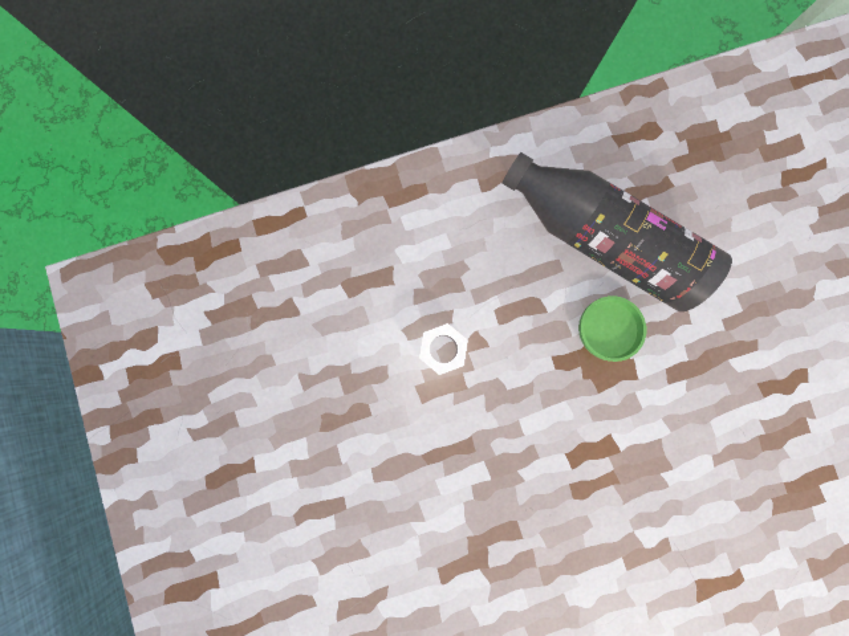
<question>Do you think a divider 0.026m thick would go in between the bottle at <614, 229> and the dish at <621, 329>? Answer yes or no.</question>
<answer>no</answer>
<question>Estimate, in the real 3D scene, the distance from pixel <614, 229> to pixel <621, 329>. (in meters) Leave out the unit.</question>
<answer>0.097</answer>
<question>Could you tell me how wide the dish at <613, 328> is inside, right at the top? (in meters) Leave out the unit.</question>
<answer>0.053</answer>
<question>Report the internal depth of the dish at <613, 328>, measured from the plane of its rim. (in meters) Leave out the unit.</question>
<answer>0.009</answer>
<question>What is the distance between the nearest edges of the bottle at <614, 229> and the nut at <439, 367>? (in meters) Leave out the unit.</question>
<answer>0.119</answer>
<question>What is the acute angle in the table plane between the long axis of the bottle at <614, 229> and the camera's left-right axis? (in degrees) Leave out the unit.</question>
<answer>33</answer>
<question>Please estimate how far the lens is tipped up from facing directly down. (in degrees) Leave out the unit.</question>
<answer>6</answer>
